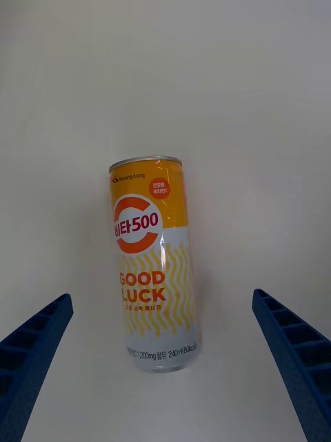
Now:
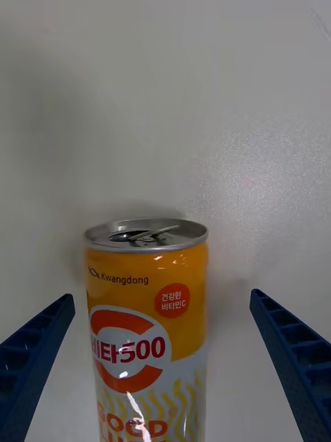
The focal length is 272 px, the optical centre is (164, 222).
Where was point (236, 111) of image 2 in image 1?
[197, 105]
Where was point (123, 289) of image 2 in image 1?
[131, 182]
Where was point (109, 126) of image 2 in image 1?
[124, 124]
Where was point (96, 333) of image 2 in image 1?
[117, 219]
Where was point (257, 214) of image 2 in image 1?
[219, 162]
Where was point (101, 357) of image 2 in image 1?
[121, 233]
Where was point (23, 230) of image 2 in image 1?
[73, 191]
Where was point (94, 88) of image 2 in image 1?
[115, 105]
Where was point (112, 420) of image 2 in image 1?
[129, 277]
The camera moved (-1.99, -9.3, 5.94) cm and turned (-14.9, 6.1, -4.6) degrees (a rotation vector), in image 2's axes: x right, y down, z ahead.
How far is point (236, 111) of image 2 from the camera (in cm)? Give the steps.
Match in image 1: (197, 105)
Lens distortion: small
Corrected for the turn = (197, 105) rotated by (14.9, -6.1, 4.6) degrees = (185, 13)
Shift in y = 13 - 111 = -98 px
Pixels from centre = 13 - 222 = -209 px
Depth = (focal length * move down - pixels from centre * move ahead) / shift = (272 * (-9.3) - (-209) * 5.94) / (-98) = (-2529.6 - (-1241.46)) / (-98) = -1288.14 / (-98) = 13.1 cm
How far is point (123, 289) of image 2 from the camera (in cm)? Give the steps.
Match in image 1: (131, 182)
Lens distortion: small
Corrected for the turn = (131, 182) rotated by (14.9, -6.1, 4.6) degrees = (104, 99)
Shift in y = 99 - 289 = -190 px
Pixels from centre = 99 - 222 = -123 px
Depth = (focal length * move down - pixels from centre * move ahead) / shift = (272 * (-9.3) - (-123) * 5.94) / (-190) = (-2529.6 - (-730.62)) / (-190) = -1798.98 / (-190) = 9.5 cm
